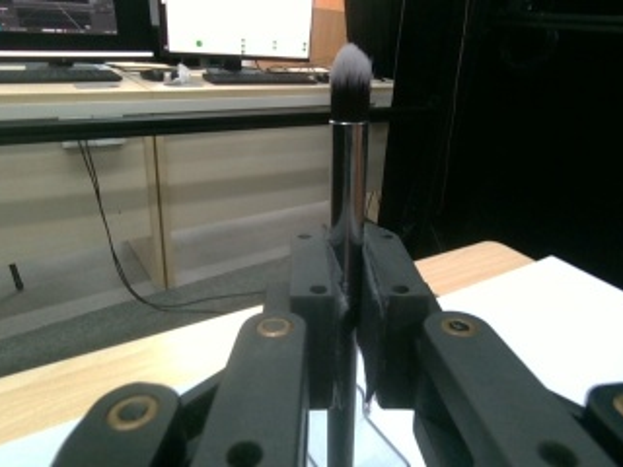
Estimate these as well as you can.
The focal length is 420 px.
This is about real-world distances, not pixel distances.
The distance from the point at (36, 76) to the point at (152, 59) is 0.40 m.
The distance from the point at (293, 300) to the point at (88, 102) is 1.26 m.
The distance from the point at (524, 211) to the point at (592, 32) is 0.52 m.
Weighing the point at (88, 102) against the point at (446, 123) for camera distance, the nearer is the point at (88, 102).
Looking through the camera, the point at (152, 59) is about 1.49 m away.
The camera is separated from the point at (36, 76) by 1.22 m.
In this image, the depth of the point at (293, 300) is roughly 0.08 m.
